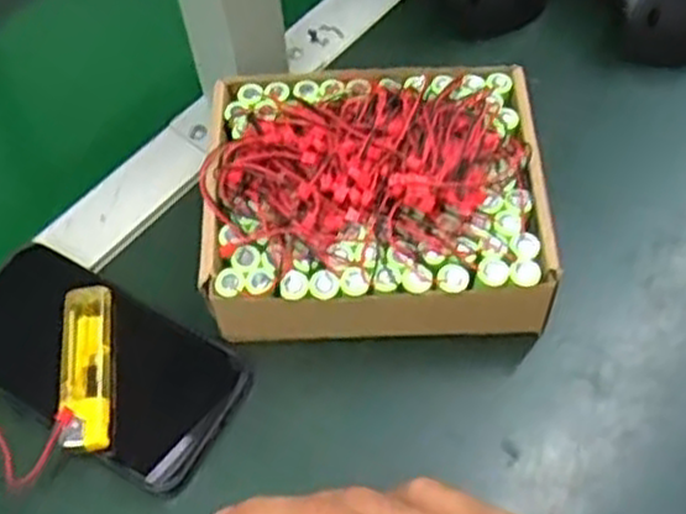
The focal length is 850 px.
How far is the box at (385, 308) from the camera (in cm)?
42.8
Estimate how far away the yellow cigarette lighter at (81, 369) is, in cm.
40.3
